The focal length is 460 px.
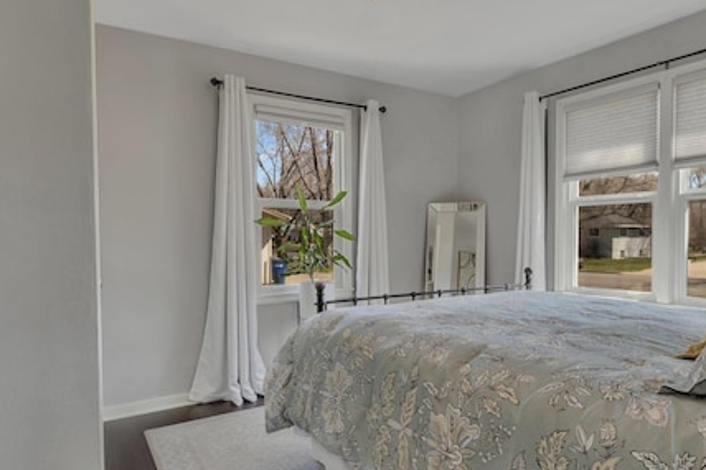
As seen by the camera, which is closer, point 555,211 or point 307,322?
point 307,322

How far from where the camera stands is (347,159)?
412cm

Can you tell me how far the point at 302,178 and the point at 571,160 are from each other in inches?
87.3

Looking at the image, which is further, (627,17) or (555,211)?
(555,211)

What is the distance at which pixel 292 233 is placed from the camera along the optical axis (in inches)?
156

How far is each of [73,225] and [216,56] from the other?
252 cm

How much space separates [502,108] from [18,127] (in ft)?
12.0

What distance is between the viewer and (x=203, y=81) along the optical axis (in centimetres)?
361

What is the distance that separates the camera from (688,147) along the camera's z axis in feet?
9.16

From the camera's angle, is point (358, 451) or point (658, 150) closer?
point (358, 451)

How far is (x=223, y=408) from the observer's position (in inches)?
133

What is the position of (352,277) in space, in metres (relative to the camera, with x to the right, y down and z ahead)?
(0.01, 0.39, 4.12)

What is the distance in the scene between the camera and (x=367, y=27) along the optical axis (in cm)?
319

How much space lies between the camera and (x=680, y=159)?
9.28 feet

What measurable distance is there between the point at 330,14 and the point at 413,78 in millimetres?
1337

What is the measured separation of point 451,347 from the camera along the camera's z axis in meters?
1.50

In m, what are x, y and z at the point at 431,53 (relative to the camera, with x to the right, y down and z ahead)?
(0.63, -1.40, 3.60)

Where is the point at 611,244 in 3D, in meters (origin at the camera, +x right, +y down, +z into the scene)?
(2.00, 0.08, 3.36)

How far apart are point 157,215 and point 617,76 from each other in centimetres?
343

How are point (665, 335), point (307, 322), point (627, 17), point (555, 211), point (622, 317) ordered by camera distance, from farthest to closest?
point (555, 211)
point (627, 17)
point (307, 322)
point (622, 317)
point (665, 335)

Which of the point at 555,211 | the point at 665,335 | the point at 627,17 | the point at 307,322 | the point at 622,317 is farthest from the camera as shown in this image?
the point at 555,211

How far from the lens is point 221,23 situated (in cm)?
324

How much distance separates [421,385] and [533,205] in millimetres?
2625
